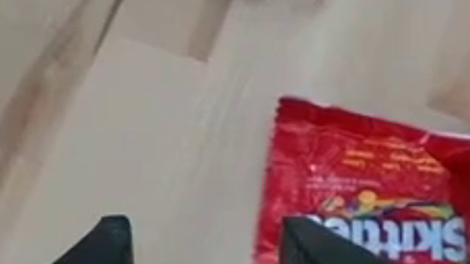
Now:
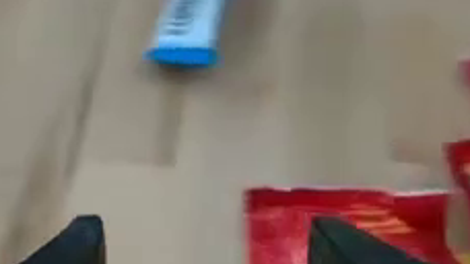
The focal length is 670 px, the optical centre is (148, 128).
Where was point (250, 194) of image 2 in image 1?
[284, 103]
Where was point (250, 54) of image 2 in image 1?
out of view
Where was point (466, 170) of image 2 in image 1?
out of view
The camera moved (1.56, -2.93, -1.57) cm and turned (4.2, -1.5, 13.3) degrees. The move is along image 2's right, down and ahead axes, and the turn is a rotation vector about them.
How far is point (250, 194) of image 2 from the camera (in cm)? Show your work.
In image 1: (284, 103)
Lens distortion: small
Without the rotation = (284, 103) rotated by (-4.2, 1.5, -13.3) degrees = (298, 119)
Shift in y = 119 - 194 = -75 px
Pixels from centre = 119 - 128 = -9 px
Depth = (focal length · move down - pixels from centre · move ahead) / shift = (670 · (-2.93) - (-9) · (-1.57)) / (-75) = (-1963.1 - 14.13) / (-75) = -1977.23 / (-75) = 26.4 cm
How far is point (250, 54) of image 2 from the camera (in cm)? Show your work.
In image 1: out of view, so can't triangulate
Depth by eye ≈ 30.9 cm
